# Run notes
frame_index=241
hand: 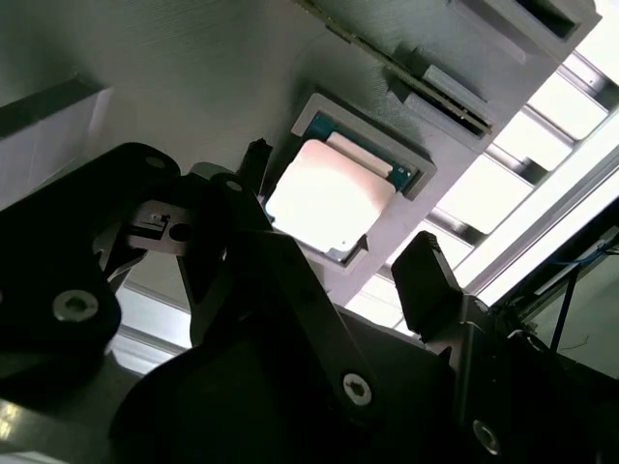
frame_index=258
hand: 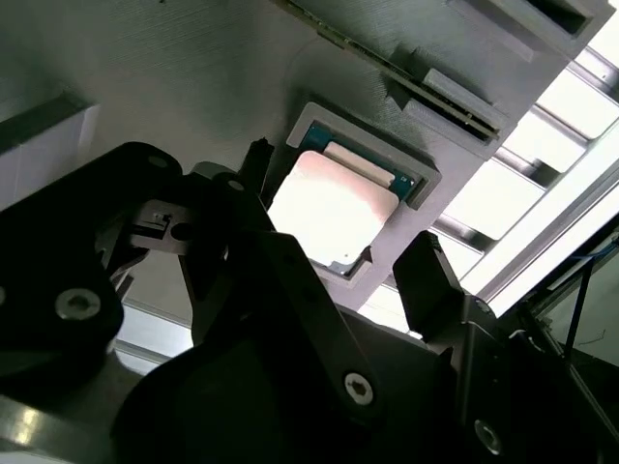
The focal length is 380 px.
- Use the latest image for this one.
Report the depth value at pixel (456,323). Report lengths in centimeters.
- Approximately 10.9 centimetres
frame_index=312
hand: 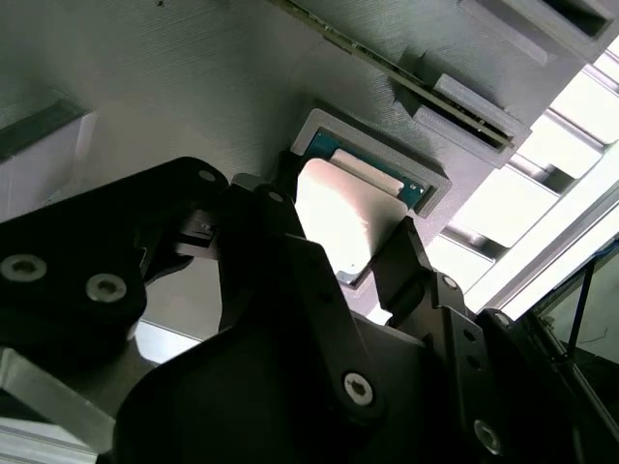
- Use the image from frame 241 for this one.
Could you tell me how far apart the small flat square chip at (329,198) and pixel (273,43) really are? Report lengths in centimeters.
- Approximately 6.1 centimetres
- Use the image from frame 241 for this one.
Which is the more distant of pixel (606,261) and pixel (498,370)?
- Pixel (606,261)
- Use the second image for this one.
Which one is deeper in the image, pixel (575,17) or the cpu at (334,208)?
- The cpu at (334,208)
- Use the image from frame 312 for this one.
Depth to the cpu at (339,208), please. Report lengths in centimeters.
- Approximately 14.1 centimetres
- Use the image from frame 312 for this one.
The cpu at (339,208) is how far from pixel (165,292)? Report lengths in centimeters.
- Approximately 9.9 centimetres
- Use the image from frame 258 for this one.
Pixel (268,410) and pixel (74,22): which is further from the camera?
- Pixel (74,22)
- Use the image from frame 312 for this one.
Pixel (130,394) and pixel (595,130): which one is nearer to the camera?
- Pixel (130,394)
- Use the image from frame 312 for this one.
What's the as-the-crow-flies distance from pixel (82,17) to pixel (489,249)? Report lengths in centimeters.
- Approximately 18.3 centimetres
